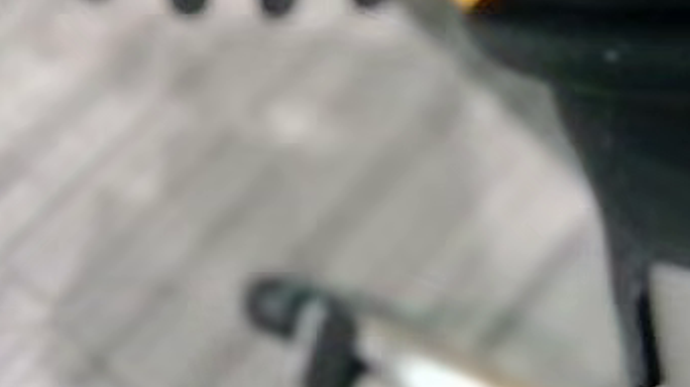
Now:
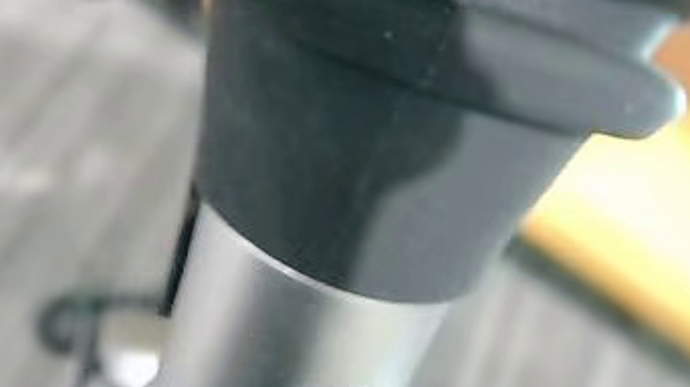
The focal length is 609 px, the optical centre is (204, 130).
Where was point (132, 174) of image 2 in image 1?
[367, 172]
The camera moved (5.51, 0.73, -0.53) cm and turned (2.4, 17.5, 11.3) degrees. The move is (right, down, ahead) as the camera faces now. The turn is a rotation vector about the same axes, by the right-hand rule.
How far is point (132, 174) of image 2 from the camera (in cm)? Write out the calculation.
Same point in image 1: (367, 172)
Lens distortion: small
Corrected for the turn = (367, 172) rotated by (-2.4, -17.5, -11.3) degrees = (186, 182)
Disparity in x = 186 - 132 = 54 px
Pixels from centre = 186 - 204 = -18 px
Depth = (focal length × move right - pixels from centre × move ahead) / disparity = (609 × 5.51 - (-18) × (-0.53)) / 54 = (3355.59 - 9.54) / 54 = 3346.05 / 54 = 62.0 cm
